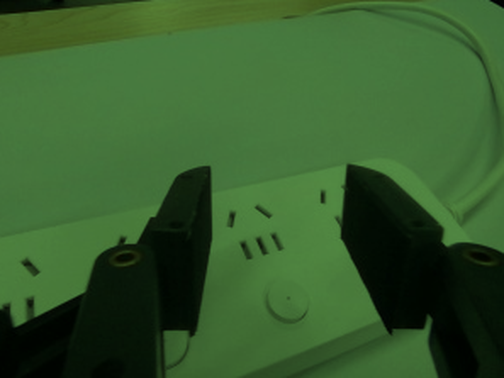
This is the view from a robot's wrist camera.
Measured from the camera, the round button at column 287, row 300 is 12 cm away.
